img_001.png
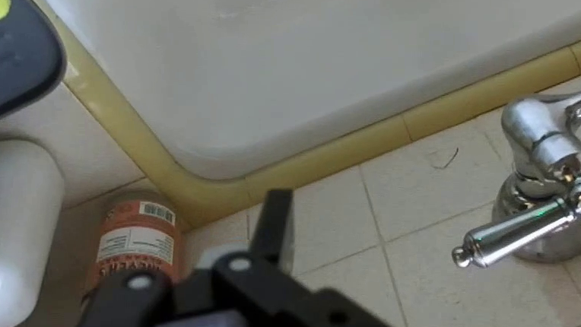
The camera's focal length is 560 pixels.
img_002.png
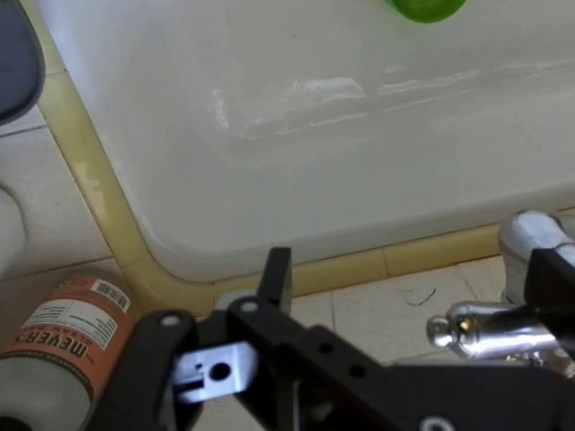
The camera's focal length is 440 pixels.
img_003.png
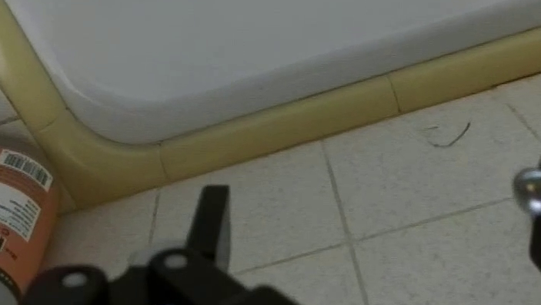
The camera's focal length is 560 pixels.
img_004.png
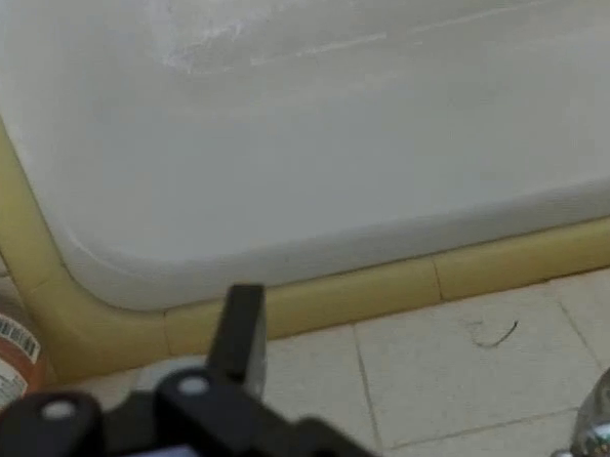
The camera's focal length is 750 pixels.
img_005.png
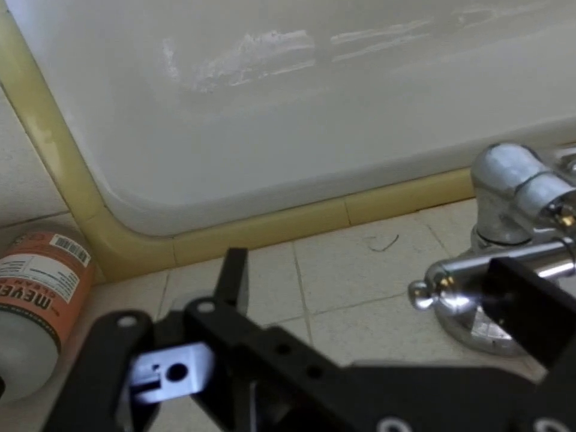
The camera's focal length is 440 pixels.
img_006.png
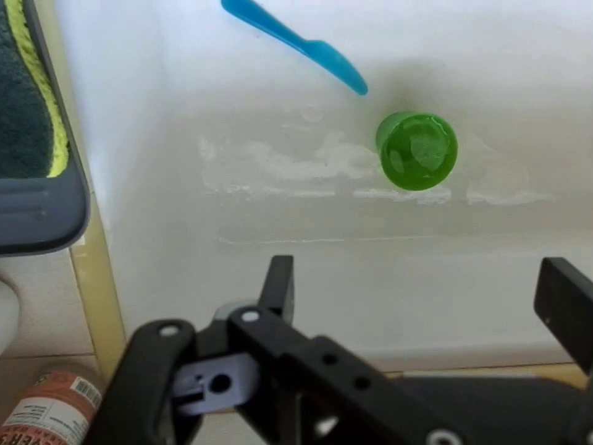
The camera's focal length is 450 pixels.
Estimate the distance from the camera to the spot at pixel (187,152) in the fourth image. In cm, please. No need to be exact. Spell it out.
Forty-six centimetres.
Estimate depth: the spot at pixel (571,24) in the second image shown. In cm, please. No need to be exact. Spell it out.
Forty-three centimetres.
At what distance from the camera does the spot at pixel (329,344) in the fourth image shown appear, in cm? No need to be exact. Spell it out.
Forty centimetres.
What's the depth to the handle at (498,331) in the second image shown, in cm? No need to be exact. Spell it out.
Sixteen centimetres.
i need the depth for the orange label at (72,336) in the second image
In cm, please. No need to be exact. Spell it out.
Thirty centimetres.
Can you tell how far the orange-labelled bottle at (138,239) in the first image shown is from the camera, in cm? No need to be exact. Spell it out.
Forty-three centimetres.
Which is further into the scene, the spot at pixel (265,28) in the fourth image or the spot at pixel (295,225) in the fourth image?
The spot at pixel (265,28) in the fourth image.
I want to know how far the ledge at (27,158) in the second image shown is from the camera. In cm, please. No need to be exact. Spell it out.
Thirty-three centimetres.
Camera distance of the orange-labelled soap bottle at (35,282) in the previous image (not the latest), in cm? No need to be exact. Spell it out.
Twenty-eight centimetres.
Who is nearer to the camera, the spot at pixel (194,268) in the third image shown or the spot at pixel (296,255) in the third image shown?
The spot at pixel (194,268) in the third image shown.
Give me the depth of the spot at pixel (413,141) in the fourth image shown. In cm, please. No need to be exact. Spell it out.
Forty-five centimetres.
